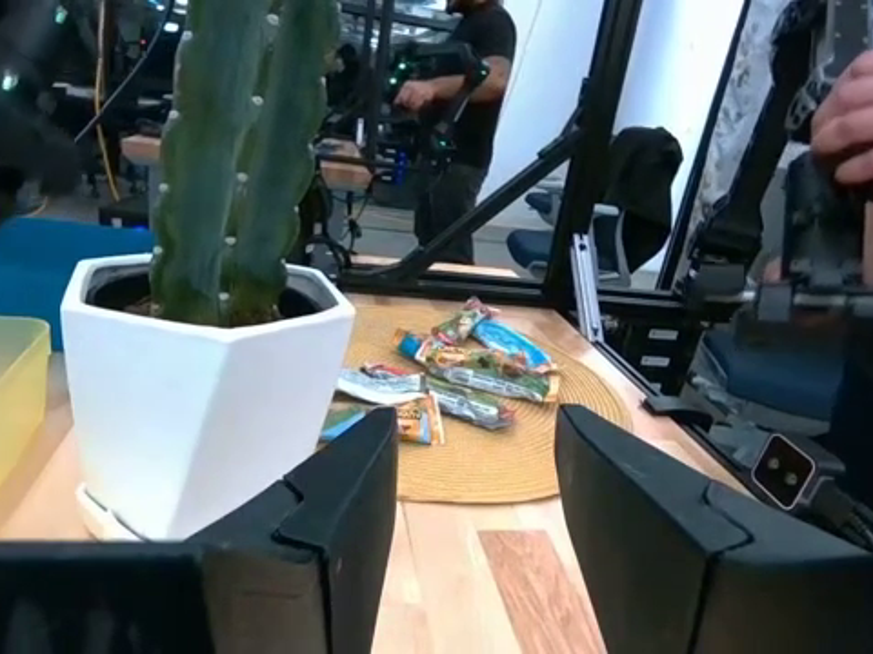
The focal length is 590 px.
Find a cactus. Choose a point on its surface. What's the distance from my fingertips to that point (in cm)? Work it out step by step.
Where the fingertips would meet: pixel (482, 435), depth ≈ 11.0 cm
Cactus: pixel (255, 51), depth ≈ 24.3 cm
Ahead = object depth − fingertip depth = 24.3 − 11.0 = 13.3 cm
Right of the fingertips ≈ -8.2 cm
Down from the fingertips ≈ -13.6 cm
Total distance = √(ahead² + right² + down²) = √(13.3² + (-8.2)² + (-13.6)²) = 20.7 cm
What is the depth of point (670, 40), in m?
3.096
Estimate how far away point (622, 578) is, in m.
0.078
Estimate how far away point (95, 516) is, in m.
0.316
